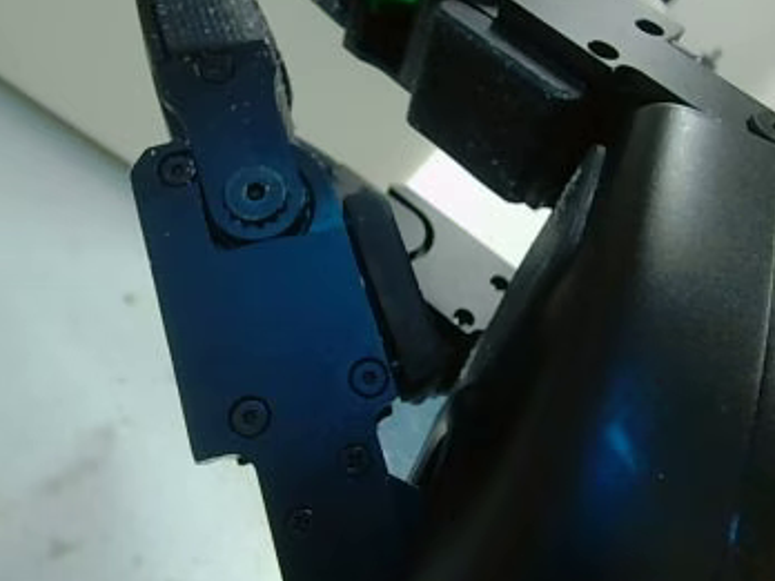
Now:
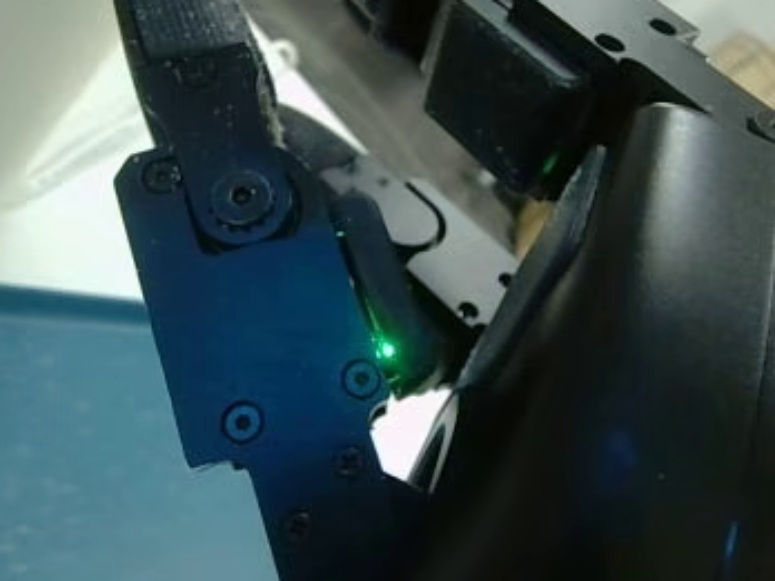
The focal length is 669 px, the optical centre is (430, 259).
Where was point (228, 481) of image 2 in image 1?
hidden
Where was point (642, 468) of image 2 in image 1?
on the gripper
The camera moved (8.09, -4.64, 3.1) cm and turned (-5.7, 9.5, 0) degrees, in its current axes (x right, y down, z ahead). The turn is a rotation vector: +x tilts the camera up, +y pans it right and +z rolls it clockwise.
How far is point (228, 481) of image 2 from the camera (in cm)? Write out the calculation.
Same point in image 1: hidden, so can't triangulate
Depth ≈ 28.4 cm
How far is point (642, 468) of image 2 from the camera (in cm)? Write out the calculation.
Same point in image 1: it moves with the camera, so can't triangulate
Depth ≈ 5.1 cm
